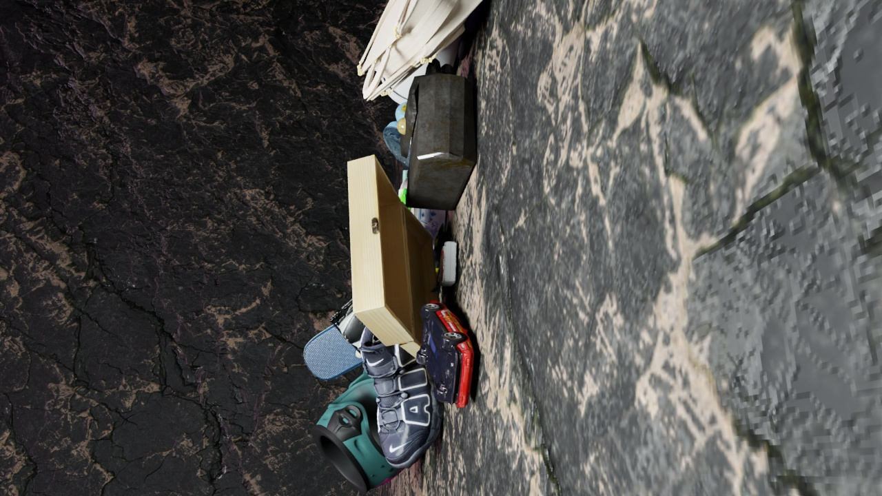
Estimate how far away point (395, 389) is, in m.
0.920
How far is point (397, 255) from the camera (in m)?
0.918
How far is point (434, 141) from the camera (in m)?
0.879
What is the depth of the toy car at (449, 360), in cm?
80.6
